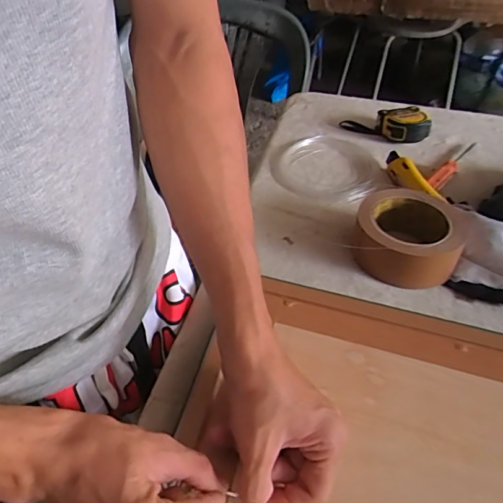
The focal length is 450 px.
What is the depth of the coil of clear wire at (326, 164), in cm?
65.4
